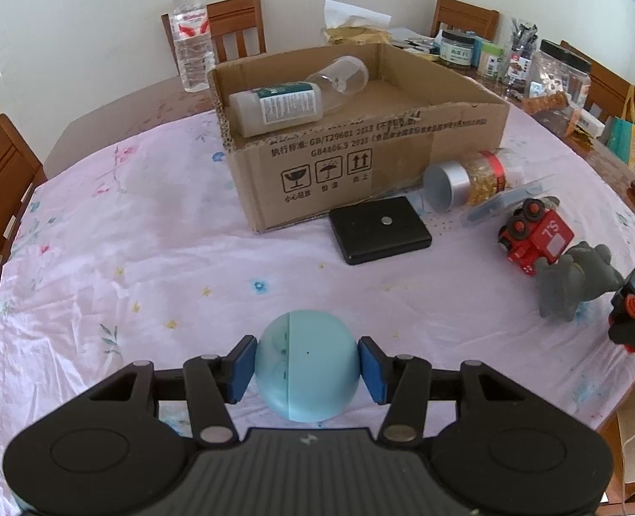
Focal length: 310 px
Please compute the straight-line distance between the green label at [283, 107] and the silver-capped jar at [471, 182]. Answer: 181 mm.
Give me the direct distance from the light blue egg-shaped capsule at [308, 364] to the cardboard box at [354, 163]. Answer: 146 mm.
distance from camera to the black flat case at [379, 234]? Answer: 220 mm.
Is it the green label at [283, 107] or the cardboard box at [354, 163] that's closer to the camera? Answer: The cardboard box.
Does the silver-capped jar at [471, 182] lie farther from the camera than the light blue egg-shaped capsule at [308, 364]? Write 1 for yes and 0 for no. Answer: 1
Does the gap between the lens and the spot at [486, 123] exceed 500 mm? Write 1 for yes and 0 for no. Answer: 0
